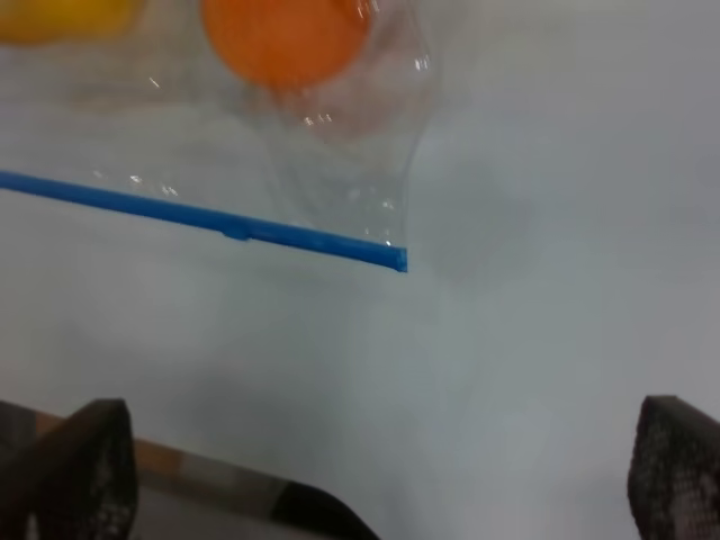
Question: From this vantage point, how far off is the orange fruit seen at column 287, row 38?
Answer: 32.8 centimeters

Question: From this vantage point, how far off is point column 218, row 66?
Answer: 37.3 centimeters

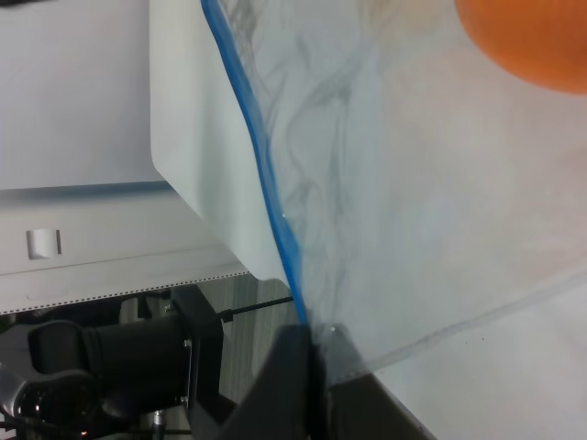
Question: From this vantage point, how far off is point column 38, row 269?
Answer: 118.7 centimeters

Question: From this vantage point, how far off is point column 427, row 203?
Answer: 32.4 centimeters

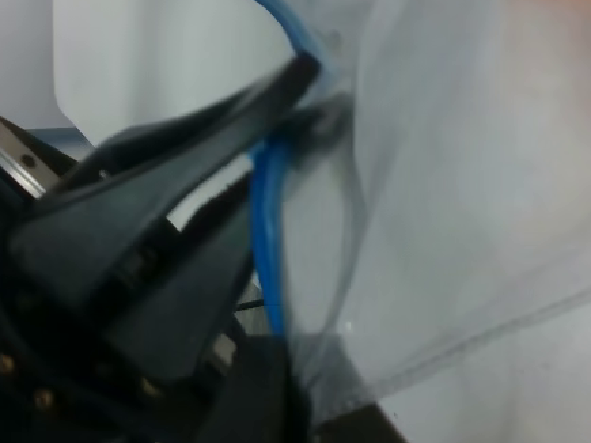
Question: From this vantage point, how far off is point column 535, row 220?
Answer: 28.2 centimeters

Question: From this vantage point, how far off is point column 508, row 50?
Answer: 28.1 centimeters

